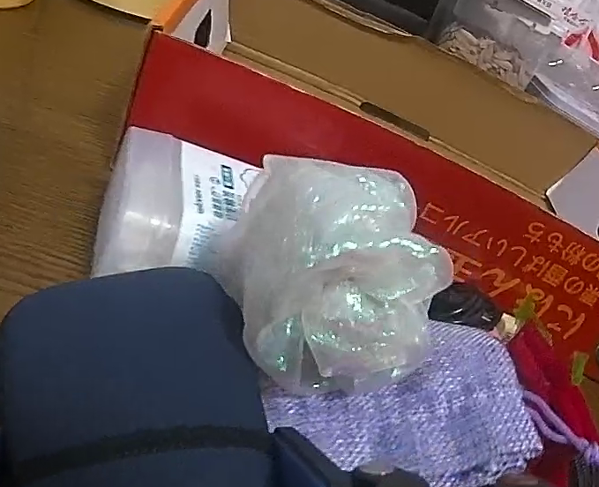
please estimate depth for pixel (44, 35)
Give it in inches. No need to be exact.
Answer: 15 in
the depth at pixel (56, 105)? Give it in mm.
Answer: 316 mm
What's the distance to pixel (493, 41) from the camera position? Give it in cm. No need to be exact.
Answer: 60 cm
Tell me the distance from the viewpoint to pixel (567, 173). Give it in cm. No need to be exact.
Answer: 51 cm
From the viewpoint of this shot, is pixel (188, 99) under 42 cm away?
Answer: Yep
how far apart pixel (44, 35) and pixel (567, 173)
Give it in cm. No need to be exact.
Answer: 41 cm
